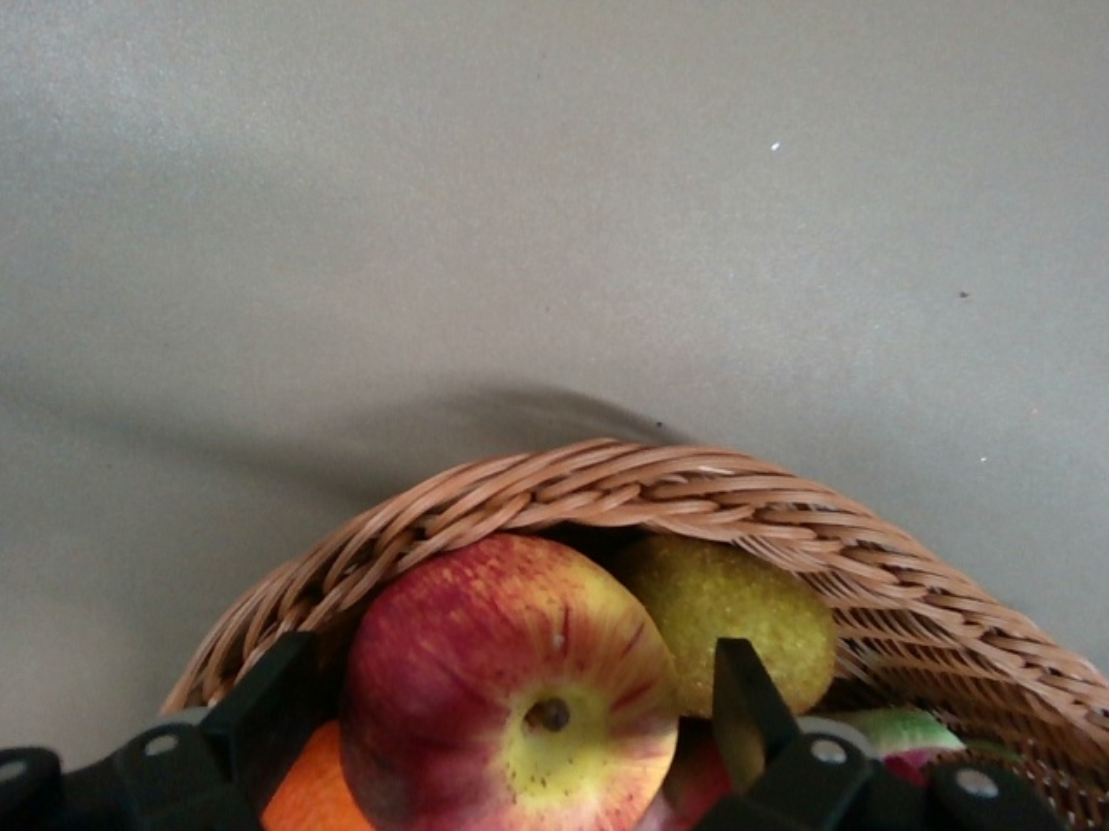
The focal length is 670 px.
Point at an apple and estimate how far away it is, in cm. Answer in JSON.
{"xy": [510, 702], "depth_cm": 12.5}
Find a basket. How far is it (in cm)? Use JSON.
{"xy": [926, 641], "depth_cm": 19.8}
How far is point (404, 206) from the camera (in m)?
0.197
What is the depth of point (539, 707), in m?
0.127
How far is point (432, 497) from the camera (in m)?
0.152
